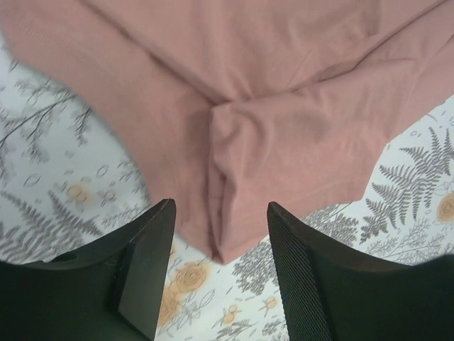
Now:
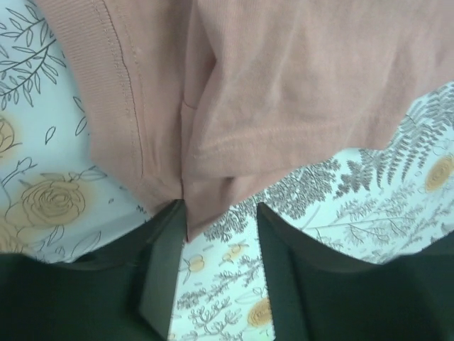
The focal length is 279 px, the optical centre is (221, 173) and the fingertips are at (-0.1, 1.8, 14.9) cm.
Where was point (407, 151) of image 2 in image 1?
[411, 199]
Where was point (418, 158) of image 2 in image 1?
[423, 201]
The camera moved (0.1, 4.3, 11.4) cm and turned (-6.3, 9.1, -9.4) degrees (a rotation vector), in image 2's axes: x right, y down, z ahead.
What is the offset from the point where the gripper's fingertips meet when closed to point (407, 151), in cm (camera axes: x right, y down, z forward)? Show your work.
Same point in image 1: (411, 199)
Lens distortion: small
Without the rotation = (411, 199) rotated by (6.3, -9.1, 9.4) degrees = (347, 192)
Shift in x = 347 - 407 = -60 px
Pixels from centre = 347 - 221 = 126 px
Depth = (focal length * move right - pixels from centre * move ahead) / shift = (279 * 0.1 - 126 * 11.4) / (-60) = (27.9 - 1436.4) / (-60) = -1408.5 / (-60) = 23.5 cm
Right of the camera: about 15.9 cm
Down from the camera: about -1.8 cm
From the fingertips = (right, down, depth) - fingertips = (15.9, -1.8, 23.5) - (-0.1, 1.8, 14.9) = (16.0, -3.6, 8.6) cm
Would closing now pinch that exact spot? no
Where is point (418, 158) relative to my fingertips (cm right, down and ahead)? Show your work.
Same point in image 1: (423, 201)
Lens distortion: small
Without the rotation = (423, 201) rotated by (6.3, -9.1, 9.4) degrees = (357, 195)
Shift in x = 357 - 418 = -61 px
Pixels from centre = 357 - 221 = 136 px
Depth = (focal length * move right - pixels from centre * move ahead) / shift = (279 * 0.1 - 136 * 11.4) / (-61) = (27.9 - 1550.4) / (-61) = -1522.5 / (-61) = 25.0 cm
Right of the camera: about 17.9 cm
Down from the camera: about -1.4 cm
From the fingertips = (right, down, depth) - fingertips = (17.9, -1.4, 25.0) - (-0.1, 1.8, 14.9) = (18.0, -3.2, 10.1) cm
Would closing now pinch that exact spot? no
